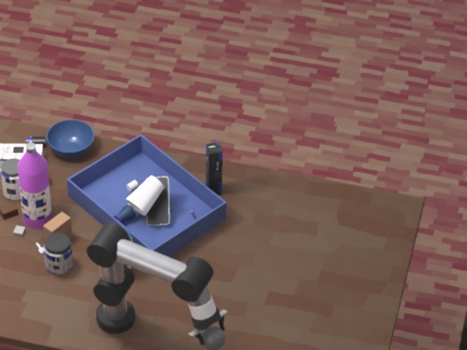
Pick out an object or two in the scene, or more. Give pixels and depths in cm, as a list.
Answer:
- bottle (34, 188): 509.5 cm
- battery (36, 141): 544.6 cm

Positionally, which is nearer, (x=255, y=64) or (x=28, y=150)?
(x=28, y=150)

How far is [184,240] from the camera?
516.0cm

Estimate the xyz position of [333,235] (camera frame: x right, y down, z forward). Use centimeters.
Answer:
(30.6, 18.6, 522.1)

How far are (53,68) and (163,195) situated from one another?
6.252ft

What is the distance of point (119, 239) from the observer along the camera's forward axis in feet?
15.517

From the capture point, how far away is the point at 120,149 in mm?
5369

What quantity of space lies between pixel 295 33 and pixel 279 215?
6.687 feet

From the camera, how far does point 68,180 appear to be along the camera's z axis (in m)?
5.263

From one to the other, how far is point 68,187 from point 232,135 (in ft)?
5.099

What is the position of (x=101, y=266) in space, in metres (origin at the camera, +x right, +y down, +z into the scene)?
(-0.370, 0.256, 4.783)

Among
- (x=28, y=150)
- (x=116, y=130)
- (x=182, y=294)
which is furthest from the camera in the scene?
(x=116, y=130)

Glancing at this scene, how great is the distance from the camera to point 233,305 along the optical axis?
5.020 m

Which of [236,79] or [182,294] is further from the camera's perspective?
[236,79]

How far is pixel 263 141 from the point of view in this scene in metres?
6.725

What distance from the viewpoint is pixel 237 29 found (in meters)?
7.195

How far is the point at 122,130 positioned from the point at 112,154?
1.406 metres

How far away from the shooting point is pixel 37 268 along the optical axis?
5107mm
